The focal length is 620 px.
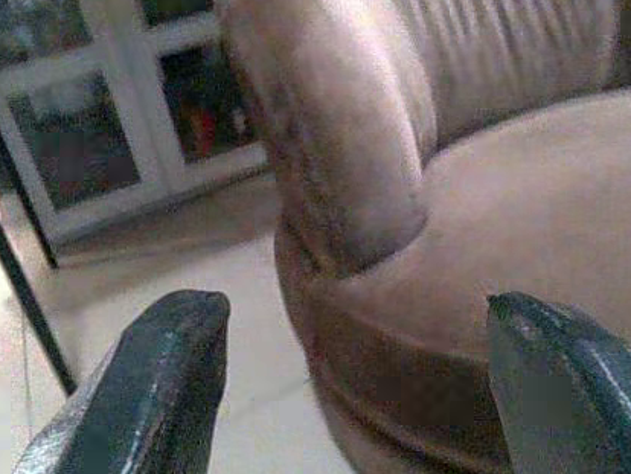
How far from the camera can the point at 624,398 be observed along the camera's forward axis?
0.07 metres

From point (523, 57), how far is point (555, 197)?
32.5cm

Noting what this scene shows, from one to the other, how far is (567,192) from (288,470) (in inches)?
20.88

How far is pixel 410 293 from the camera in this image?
57.5 cm

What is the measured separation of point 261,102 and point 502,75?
41.6cm

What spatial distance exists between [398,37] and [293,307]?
1.137ft

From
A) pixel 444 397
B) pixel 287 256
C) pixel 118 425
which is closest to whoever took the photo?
pixel 118 425

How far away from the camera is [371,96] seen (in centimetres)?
57.8

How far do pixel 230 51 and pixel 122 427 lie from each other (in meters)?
0.58

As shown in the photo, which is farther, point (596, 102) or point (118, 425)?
point (596, 102)

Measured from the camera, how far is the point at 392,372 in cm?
58.4

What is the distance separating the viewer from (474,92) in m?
0.84

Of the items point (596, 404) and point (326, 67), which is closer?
point (596, 404)

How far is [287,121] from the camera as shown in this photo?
1.844 ft

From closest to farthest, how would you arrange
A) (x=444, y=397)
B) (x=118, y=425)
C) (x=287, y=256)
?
(x=118, y=425)
(x=444, y=397)
(x=287, y=256)

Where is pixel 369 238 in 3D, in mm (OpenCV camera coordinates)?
(51, 3, 596)

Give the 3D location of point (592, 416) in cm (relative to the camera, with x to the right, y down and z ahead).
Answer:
(3.0, 2.0, 6.8)

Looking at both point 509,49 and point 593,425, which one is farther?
point 509,49

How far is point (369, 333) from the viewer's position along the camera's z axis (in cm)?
59.1

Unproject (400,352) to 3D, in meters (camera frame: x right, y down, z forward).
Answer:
(0.076, 0.106, 0.563)

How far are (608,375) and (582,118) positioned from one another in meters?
0.80

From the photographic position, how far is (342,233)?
0.59 meters

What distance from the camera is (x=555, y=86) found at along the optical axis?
0.89 m
